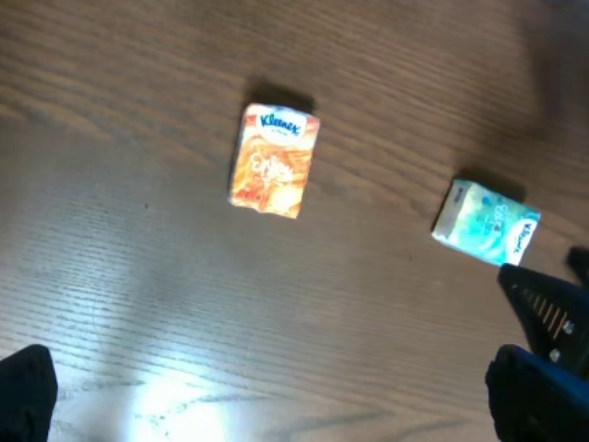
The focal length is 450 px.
Quick check: how far is the spot at pixel (401, 419) from the spot at pixel (375, 128), in inches? Round it. Answer: around 10 in
For the spot at pixel (518, 306) and the spot at pixel (293, 225), which is farther from the camera? Answer: the spot at pixel (293, 225)
what's the real distance the spot at pixel (150, 57) to the spot at pixel (293, 225)
I need it in inches. Round it. Answer: around 6 in
Camera distance of the spot at pixel (340, 157), in inches? Round it. Answer: around 14 in
Between the spot at pixel (354, 95) and the spot at pixel (340, 157), what's the distance, in inches? Round it. Answer: around 2 in
what is distance of the spot at pixel (354, 95) to the camera
I need it in inches. Round it. Answer: around 14 in
Compared with the spot at pixel (375, 128), is the spot at pixel (401, 419) closer to the camera? (Y/N) Answer: N
